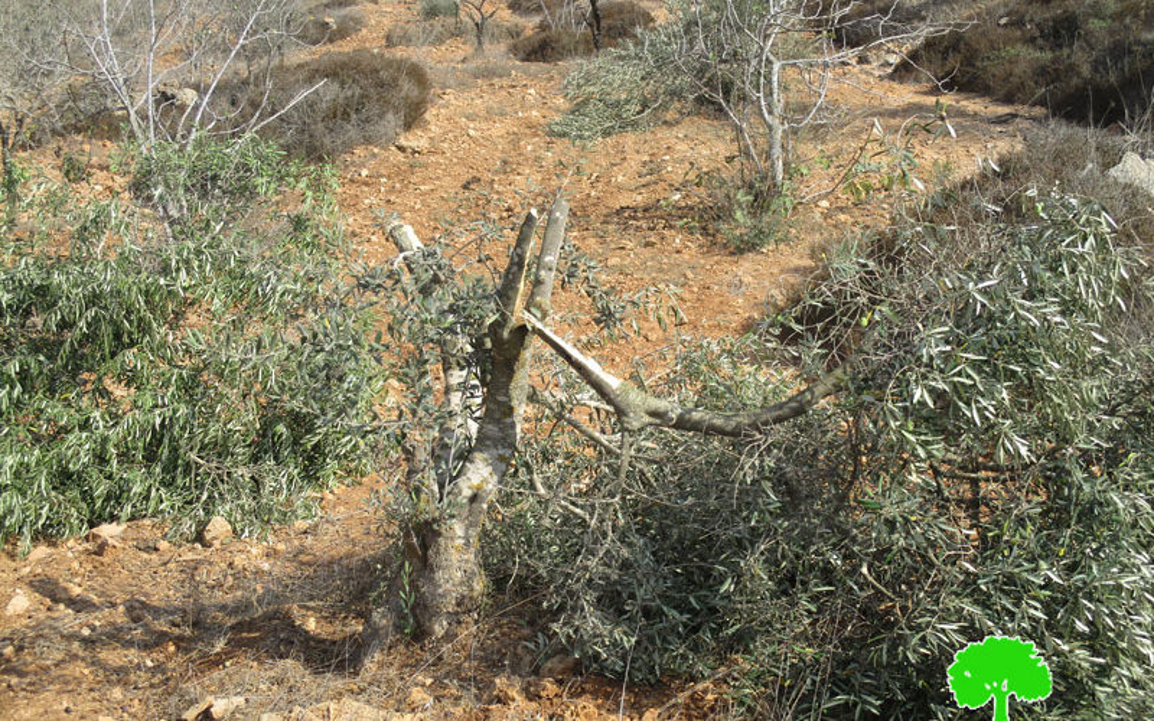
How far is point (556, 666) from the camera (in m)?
3.373
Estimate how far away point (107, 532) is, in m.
4.934
